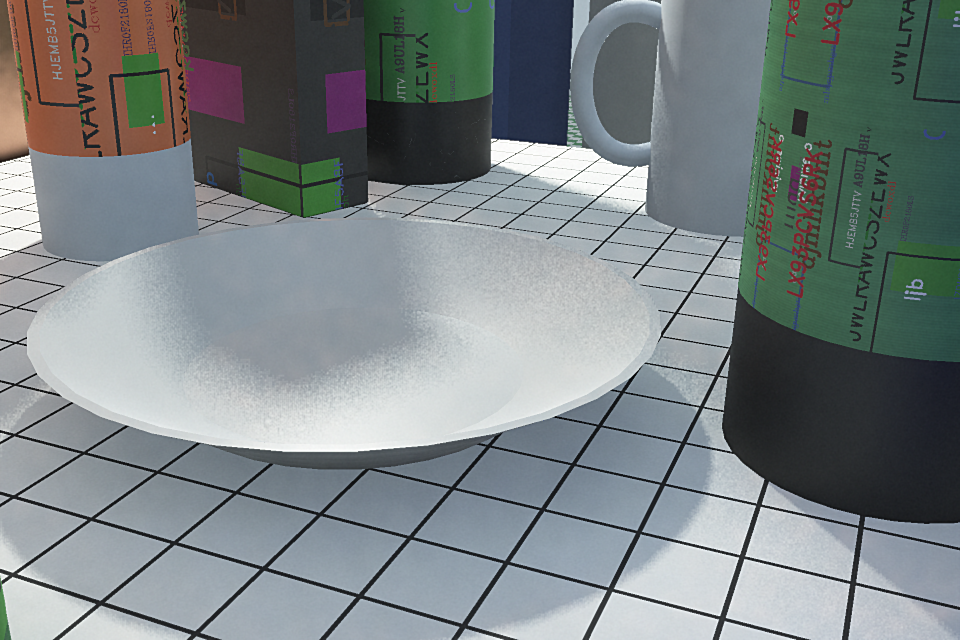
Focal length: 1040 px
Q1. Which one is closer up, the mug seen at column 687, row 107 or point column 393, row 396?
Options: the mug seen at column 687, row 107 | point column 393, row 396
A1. point column 393, row 396

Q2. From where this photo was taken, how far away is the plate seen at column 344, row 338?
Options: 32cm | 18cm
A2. 32cm

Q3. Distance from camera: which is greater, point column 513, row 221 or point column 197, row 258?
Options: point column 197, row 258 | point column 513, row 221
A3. point column 513, row 221

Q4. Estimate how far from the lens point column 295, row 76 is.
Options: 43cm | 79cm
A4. 43cm

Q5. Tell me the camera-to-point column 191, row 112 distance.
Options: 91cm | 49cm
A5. 49cm

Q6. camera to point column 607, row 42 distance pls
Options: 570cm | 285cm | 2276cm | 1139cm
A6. 285cm

